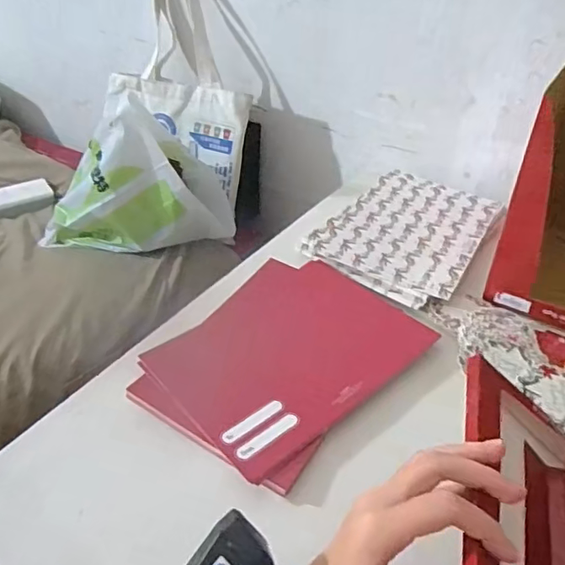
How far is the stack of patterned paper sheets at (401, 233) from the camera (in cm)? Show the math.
Edge pixels: (314, 229), (449, 298)
Actual size ~ 20.7 cm
Apparent size = sqrt((449 - 314)**2 + (298 - 229)**2) = 152 px
Focal length ~ 520 px
Depth = focal length * actual size / apparent size = 520 * 20.7 / 152 = 70.8 cm
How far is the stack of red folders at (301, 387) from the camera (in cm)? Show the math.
Edge pixels: (198, 441), (359, 284)
Actual size ~ 23.1 cm
Apparent size = sqrt((359 - 198)**2 + (441 - 284)**2) = 225 px
Depth = focal length * actual size / apparent size = 520 * 23.1 / 225 = 53.4 cm
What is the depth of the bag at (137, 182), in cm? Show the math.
Edge pixels: (45, 228), (235, 226)
Actual size ~ 31.5 cm
Apparent size = sqrt((235 - 45)**2 + (228 - 226)**2) = 190 px
Depth = focal length * actual size / apparent size = 520 * 31.5 / 190 = 86.2 cm
